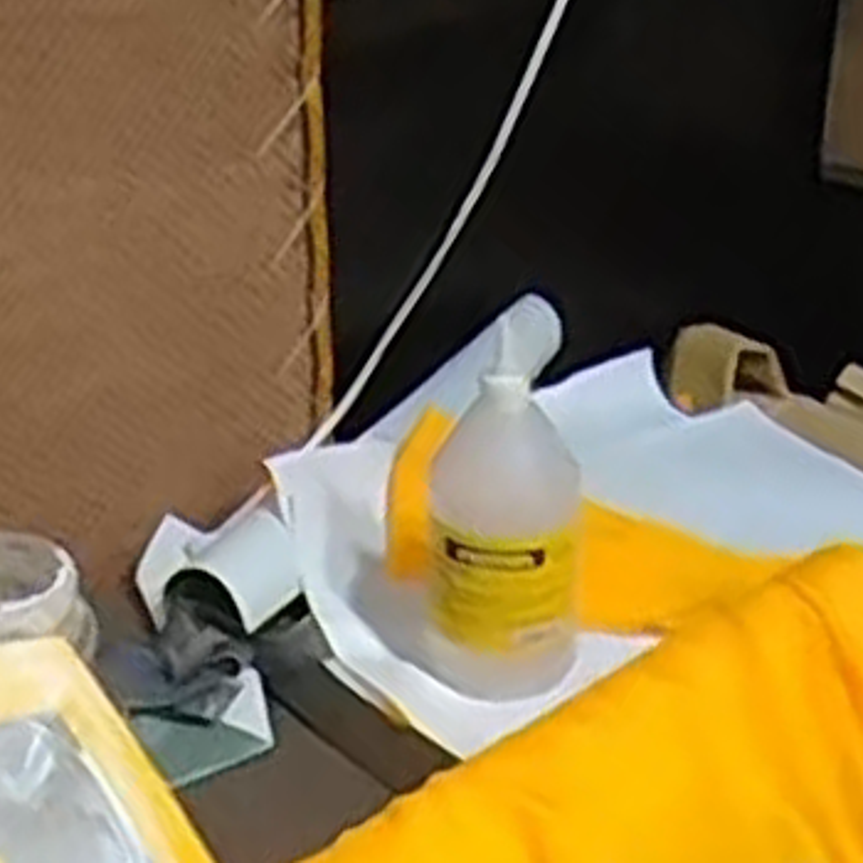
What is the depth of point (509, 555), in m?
0.787
